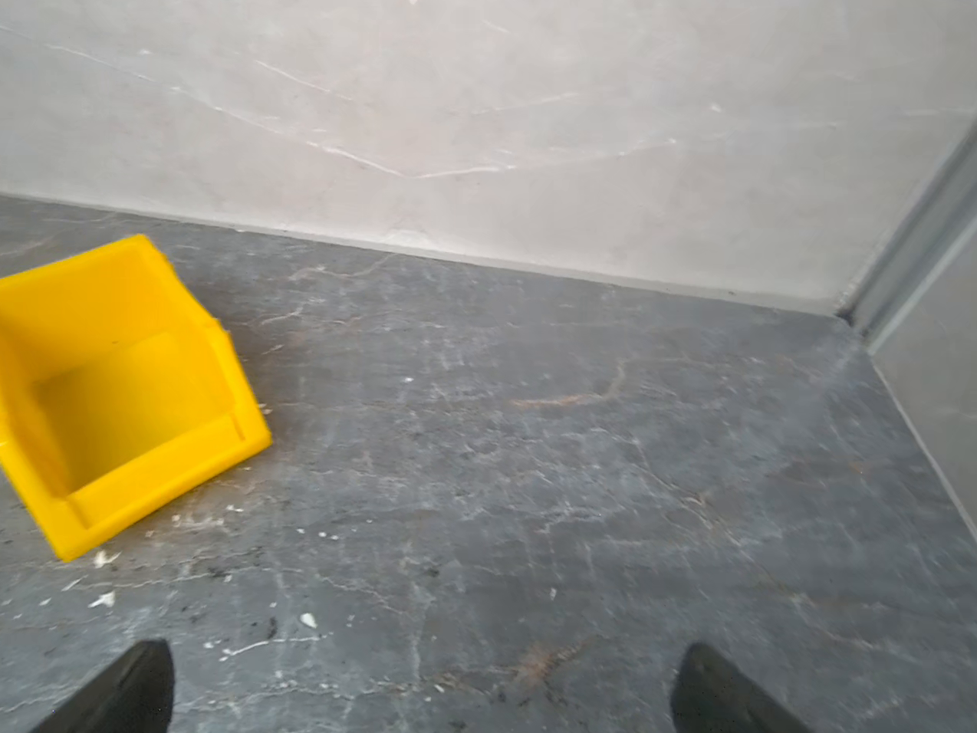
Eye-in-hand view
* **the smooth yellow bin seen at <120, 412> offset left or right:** left: 0.21 metres
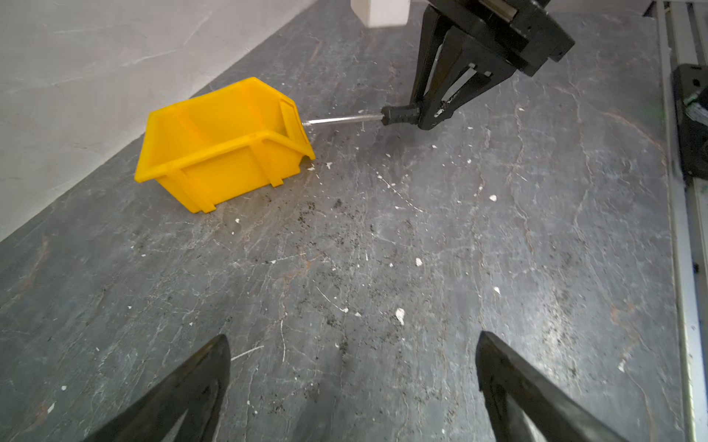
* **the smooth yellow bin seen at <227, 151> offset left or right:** left: 0.13 metres
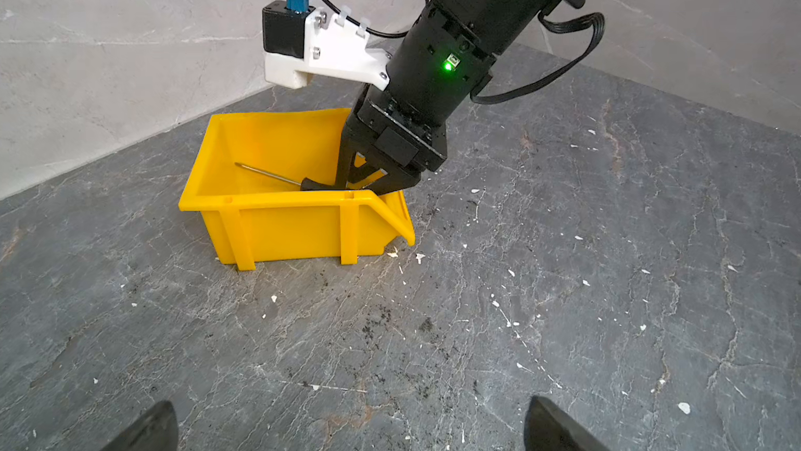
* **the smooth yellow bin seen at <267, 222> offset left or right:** left: 0.06 metres
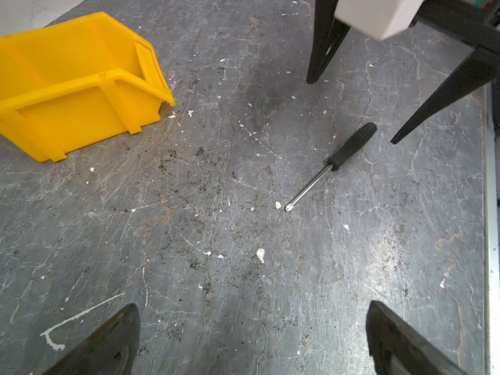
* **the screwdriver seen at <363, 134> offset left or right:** right: 0.14 metres
